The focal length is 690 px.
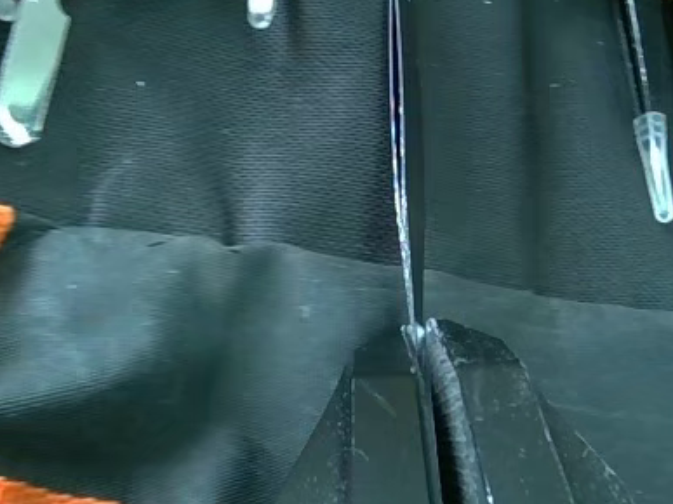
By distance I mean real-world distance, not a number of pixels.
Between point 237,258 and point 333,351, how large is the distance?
0.020 metres

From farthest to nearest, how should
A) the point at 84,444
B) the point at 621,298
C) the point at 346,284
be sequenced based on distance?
the point at 621,298 → the point at 346,284 → the point at 84,444

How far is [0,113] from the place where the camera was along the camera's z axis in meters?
0.096

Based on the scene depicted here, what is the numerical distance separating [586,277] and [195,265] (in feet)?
0.247

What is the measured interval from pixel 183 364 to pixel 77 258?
0.067 ft

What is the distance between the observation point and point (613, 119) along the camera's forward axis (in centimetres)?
14.8

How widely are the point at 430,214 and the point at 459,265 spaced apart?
10 mm

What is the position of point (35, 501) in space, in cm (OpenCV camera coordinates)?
(-3.6, 3.0, 8.0)

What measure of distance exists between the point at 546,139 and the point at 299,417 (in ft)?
0.256

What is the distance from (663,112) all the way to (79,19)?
0.124 meters

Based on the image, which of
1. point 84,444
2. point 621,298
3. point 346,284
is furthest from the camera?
point 621,298

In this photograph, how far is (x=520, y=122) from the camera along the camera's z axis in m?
0.134

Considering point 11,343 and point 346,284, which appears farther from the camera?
point 346,284

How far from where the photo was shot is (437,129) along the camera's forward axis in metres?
0.125

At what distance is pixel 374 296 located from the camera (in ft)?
0.353

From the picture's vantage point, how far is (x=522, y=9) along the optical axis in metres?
0.146

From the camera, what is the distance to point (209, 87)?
0.359 ft

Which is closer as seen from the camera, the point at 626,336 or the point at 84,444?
the point at 84,444

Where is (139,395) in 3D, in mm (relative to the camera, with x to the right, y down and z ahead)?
(-25, 18, 87)

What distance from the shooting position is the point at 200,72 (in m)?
0.110

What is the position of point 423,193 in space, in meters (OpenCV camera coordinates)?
(0.015, -0.010, 0.119)

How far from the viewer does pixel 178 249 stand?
0.322ft

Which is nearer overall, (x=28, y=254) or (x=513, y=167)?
(x=28, y=254)
